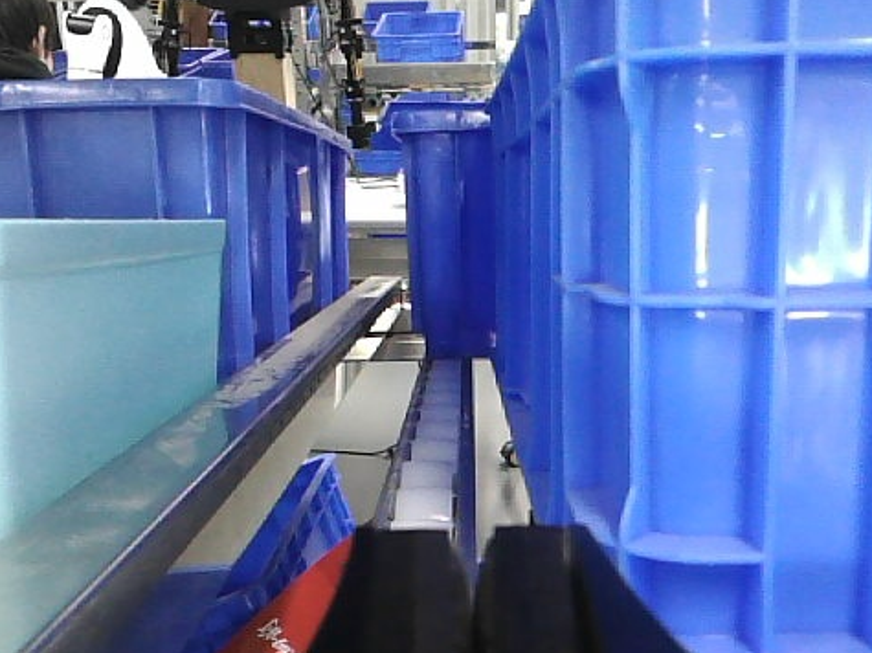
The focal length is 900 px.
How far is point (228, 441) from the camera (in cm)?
37.0
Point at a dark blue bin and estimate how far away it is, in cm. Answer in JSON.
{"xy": [443, 136], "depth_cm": 58.3}
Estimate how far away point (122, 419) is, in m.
0.354
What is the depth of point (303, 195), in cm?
63.2
